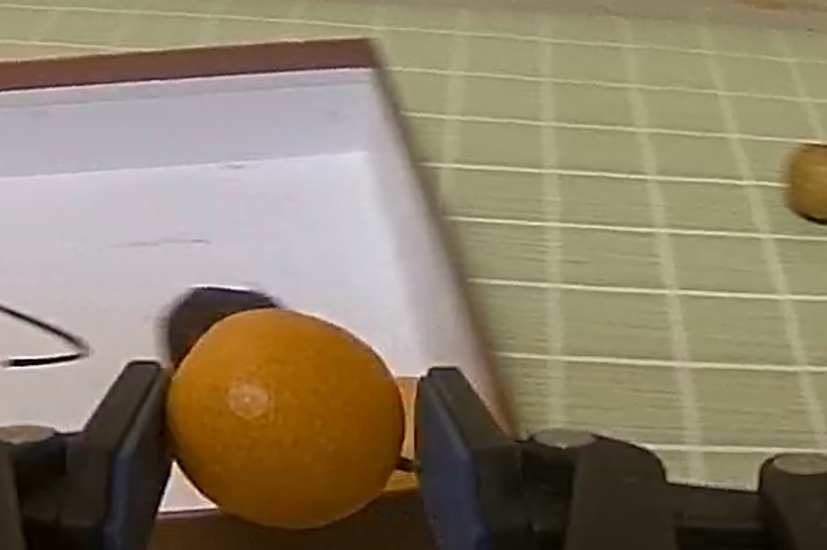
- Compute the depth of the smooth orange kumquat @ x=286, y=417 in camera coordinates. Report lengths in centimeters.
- About 13.7 cm
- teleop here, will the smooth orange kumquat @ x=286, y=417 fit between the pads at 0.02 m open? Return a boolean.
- False
